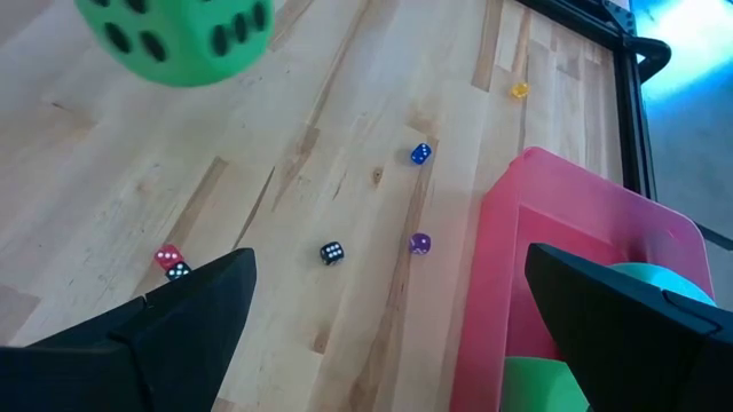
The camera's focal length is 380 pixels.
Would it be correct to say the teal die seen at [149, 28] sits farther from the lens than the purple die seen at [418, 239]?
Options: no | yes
no
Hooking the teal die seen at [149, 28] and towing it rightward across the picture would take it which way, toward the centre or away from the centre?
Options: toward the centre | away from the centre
toward the centre
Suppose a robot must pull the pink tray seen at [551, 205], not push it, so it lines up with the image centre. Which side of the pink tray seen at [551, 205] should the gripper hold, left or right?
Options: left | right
left
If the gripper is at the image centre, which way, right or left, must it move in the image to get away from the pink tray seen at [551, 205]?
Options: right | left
left
